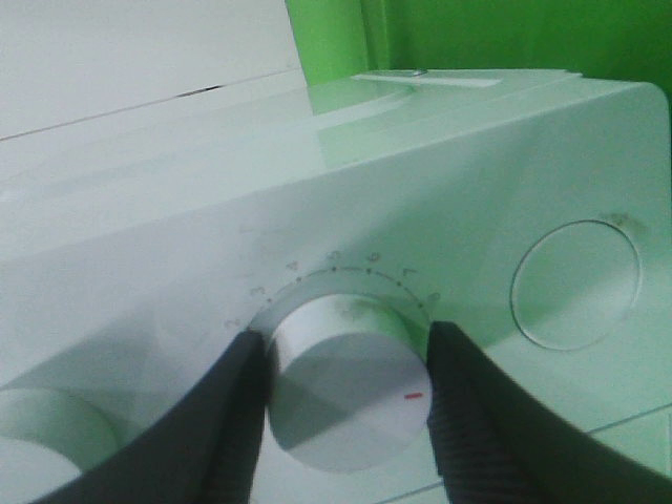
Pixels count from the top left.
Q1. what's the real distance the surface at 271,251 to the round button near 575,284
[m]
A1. 0.075

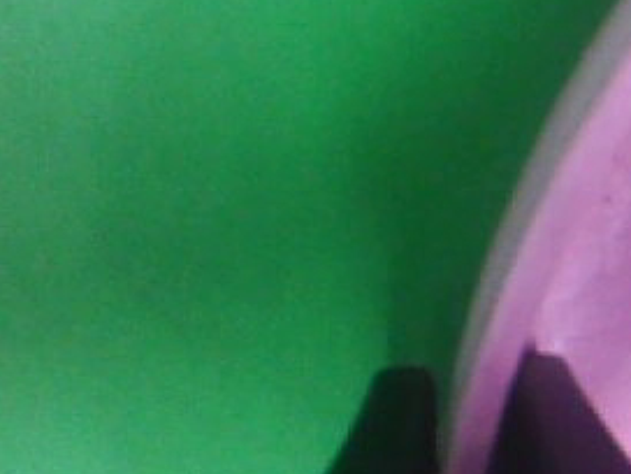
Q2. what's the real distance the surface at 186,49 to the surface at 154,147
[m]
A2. 0.011

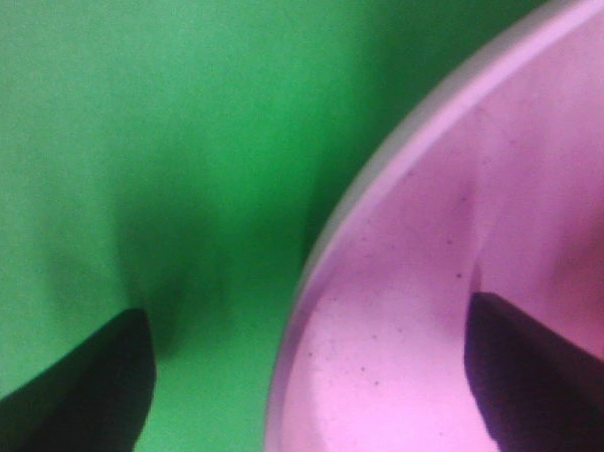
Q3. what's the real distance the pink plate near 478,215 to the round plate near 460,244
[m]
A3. 0.008

